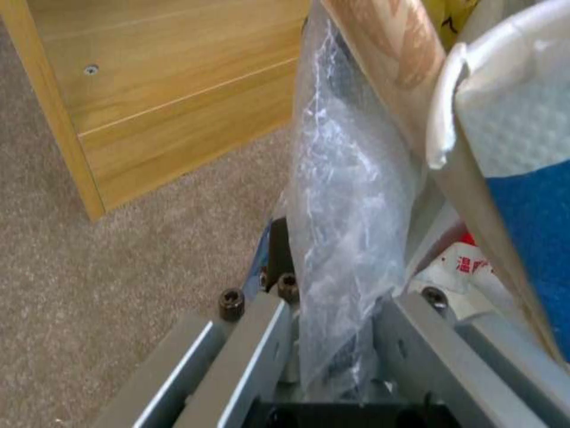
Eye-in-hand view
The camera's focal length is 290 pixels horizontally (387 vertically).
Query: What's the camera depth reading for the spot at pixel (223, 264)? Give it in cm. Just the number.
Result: 35.9
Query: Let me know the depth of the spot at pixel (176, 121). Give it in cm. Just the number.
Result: 34.8
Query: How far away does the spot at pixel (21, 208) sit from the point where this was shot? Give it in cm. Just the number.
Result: 34.0
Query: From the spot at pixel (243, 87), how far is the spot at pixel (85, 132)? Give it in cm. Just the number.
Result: 18.6
